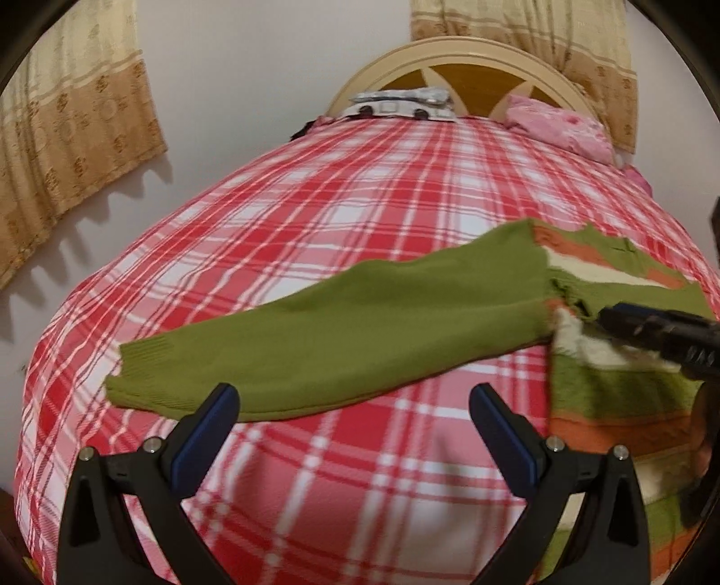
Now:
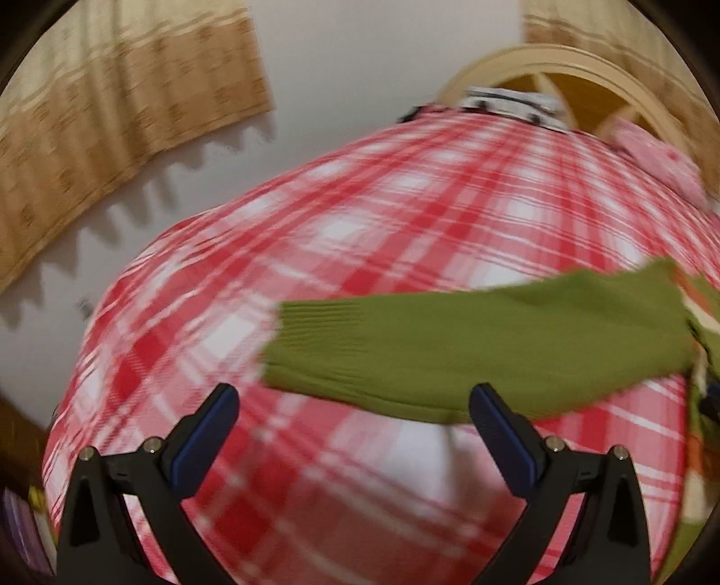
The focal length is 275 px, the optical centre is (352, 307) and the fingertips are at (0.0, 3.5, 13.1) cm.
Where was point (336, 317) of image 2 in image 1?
[151, 350]
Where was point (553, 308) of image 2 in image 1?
[327, 310]
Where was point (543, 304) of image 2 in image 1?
[317, 309]
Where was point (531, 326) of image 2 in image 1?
[291, 333]
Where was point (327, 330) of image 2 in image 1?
[144, 361]
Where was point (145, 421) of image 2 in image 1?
[60, 446]
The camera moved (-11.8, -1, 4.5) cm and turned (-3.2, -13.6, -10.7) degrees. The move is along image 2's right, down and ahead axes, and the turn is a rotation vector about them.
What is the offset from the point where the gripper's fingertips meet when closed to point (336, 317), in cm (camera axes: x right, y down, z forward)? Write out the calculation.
Match in image 1: (151, 350)
Lens distortion: too large to triangulate
Estimated depth ≈ 18.4 cm
Right of the camera = (x - centre x) · depth / focal length = (336 - 352) · 18.4 / 275 = -1.1 cm
Down from the camera = (y - centre y) · depth / focal length = (317 - 307) · 18.4 / 275 = 0.7 cm
From the fingertips = (right, down, depth) - fingertips = (-1.1, 0.7, 18.4) - (0.0, 3.5, 13.1) = (-1.1, -2.8, 5.3) cm
Between the fingers? no
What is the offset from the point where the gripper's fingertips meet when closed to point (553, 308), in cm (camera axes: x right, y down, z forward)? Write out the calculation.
Match in image 1: (327, 310)
Lens distortion: too large to triangulate
Estimated depth ≈ 16.8 cm
Right of the camera ≈ 15.3 cm
Down from the camera ≈ 0.0 cm
From the fingertips = (right, down, depth) - fingertips = (15.3, 0.0, 16.8) - (0.0, 3.5, 13.1) = (15.3, -3.5, 3.7) cm
Between the fingers? no
